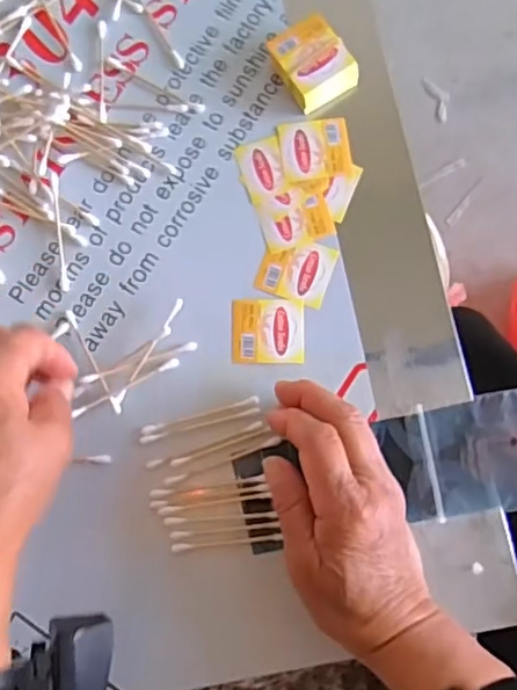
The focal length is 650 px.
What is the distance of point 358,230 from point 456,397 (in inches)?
4.61

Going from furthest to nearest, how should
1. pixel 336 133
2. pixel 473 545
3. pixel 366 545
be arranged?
pixel 336 133
pixel 473 545
pixel 366 545

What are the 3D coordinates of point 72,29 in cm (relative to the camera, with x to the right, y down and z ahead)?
(-12.5, -21.1, 43.1)

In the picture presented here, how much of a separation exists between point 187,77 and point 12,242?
0.16 m

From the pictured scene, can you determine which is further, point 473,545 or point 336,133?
point 336,133

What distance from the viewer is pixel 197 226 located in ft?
1.35

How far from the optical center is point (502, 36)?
3.019 ft

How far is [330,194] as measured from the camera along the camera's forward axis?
0.41 meters

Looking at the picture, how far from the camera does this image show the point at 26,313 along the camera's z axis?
1.327 ft

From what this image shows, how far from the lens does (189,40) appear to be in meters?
0.43

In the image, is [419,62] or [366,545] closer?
[366,545]

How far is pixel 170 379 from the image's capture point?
0.40 metres

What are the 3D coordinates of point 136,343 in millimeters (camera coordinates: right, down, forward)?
(-75, -1, 401)

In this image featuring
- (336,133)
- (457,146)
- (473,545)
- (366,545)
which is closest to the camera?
(366,545)

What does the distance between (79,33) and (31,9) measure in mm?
36

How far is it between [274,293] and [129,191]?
0.375ft

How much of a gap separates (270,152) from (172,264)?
0.10 m

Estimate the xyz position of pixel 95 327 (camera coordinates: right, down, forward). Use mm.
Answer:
(-101, -11, 403)

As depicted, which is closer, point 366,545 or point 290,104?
point 366,545

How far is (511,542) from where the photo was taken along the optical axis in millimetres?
377

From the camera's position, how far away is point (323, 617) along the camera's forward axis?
0.33m

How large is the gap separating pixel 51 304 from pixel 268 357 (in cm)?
13.9

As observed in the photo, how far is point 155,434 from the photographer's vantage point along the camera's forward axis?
390 millimetres
